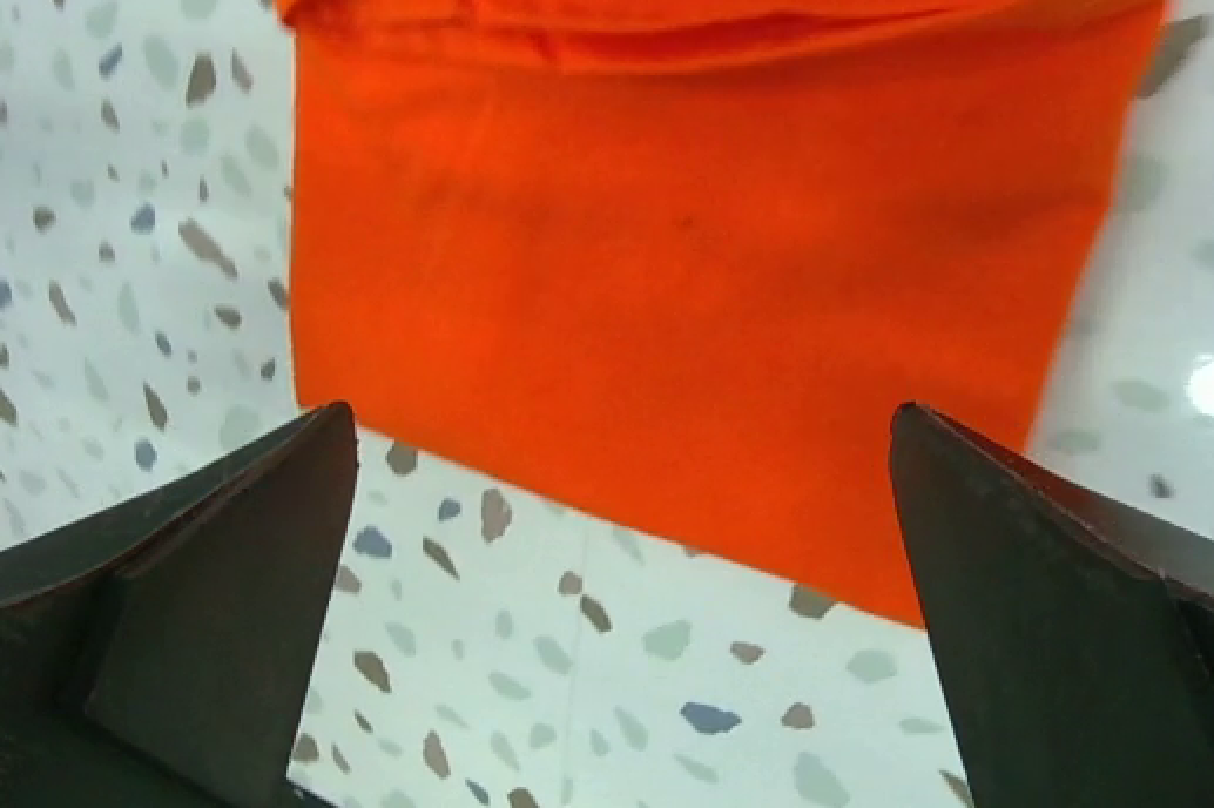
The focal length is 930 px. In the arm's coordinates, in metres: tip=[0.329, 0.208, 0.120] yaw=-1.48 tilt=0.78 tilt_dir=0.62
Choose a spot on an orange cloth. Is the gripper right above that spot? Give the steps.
Orange cloth: pixel (722, 55)
Spot straight below the gripper: (790, 315)
Error right in the picture ≈ -0.011 m
Error up in the picture ≈ 0.061 m
Picture right, in the arm's axes = (cos(yaw), sin(yaw)) = (cos(-1.48), sin(-1.48)) = (0.091, -0.996)
Picture up, in the arm's axes = (-sin(yaw), cos(yaw)) = (0.996, 0.091)
Move = error right · picture right + error up · picture up = -0.011 · (0.091, -0.996) + 0.061 · (0.996, 0.091) = (0.060, 0.017) m
New position = tip + move = (0.329, 0.208) + (0.060, 0.017) = (0.389, 0.225) m
Length of the move = √(0.060² + 0.017²) = 0.062 m
Lined up (within 0.02 m)? 0.062 ≥ 0.02, so no
